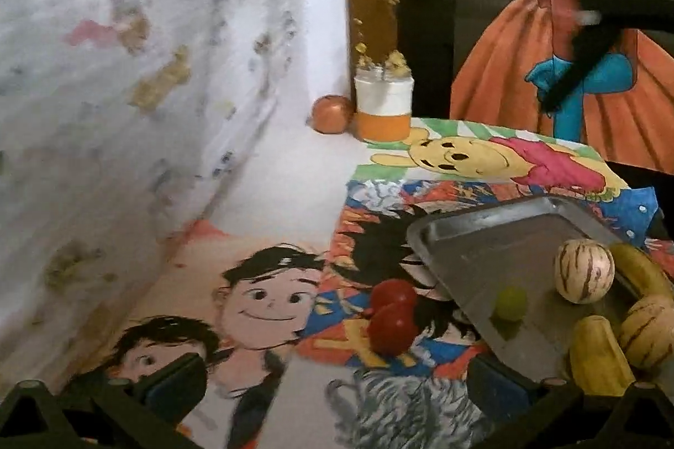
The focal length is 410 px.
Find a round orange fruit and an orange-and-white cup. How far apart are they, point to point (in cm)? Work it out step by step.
Round orange fruit: at (331, 114), depth: about 59.1 cm
Orange-and-white cup: at (384, 107), depth: about 54.1 cm
Gap across the image: about 7.4 cm
Depth gap = 59.1 - 54.1 = 5.0 cm
Total distance = sqrt(gap across the image^2 + depth gap^2) = sqrt(7.4^2 + 5.0^2) = 8.9 cm
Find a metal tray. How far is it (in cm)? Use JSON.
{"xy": [488, 234], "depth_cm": 36.7}
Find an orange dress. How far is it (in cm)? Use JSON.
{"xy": [637, 96], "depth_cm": 66.8}
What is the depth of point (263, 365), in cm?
25.1
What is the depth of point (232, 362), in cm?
25.5
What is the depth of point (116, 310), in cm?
24.3
